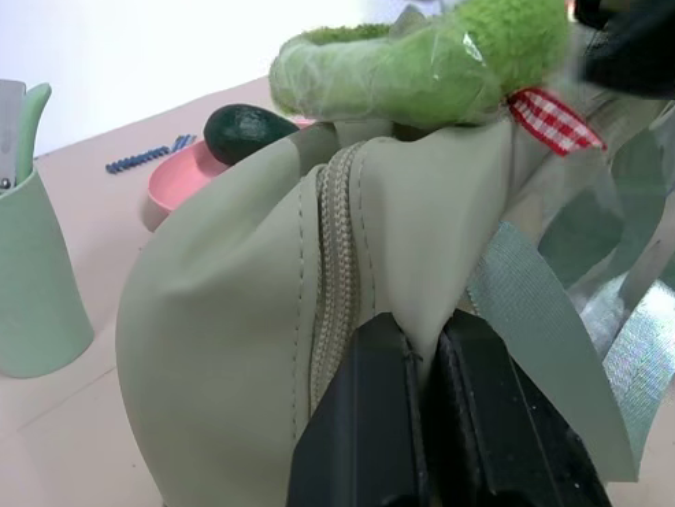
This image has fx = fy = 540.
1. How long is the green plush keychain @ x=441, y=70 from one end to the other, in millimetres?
It measures roughly 73 millimetres.
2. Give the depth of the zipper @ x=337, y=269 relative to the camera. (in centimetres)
I'd estimate 10.6 centimetres.
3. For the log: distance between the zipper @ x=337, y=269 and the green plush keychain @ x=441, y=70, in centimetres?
Estimated: 4.6 centimetres.
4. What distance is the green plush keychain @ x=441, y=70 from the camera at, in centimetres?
That's 11.0 centimetres.
